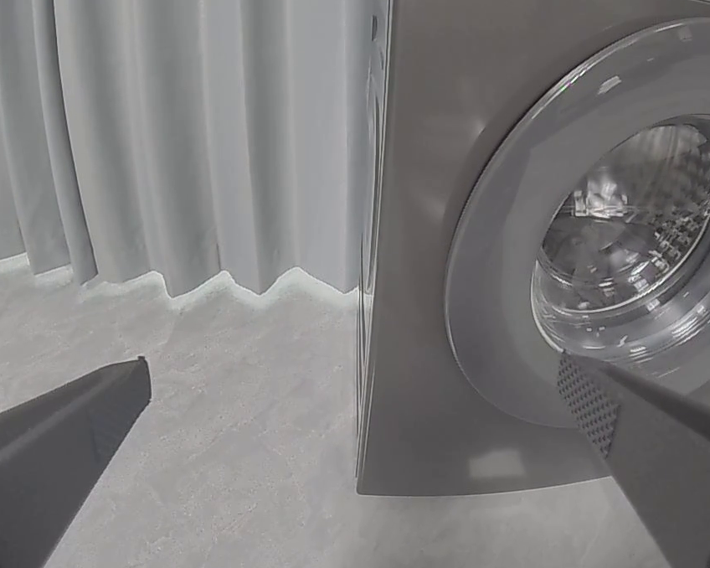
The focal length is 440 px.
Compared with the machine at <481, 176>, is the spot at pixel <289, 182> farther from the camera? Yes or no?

yes

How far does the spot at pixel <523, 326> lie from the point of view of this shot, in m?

Maybe 0.433m.

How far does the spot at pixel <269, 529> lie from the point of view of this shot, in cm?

Roughly 63.9cm from the viewpoint.

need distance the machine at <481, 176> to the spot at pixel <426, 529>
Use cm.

Best guess: 55.9cm.

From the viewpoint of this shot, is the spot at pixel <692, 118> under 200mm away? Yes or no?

no

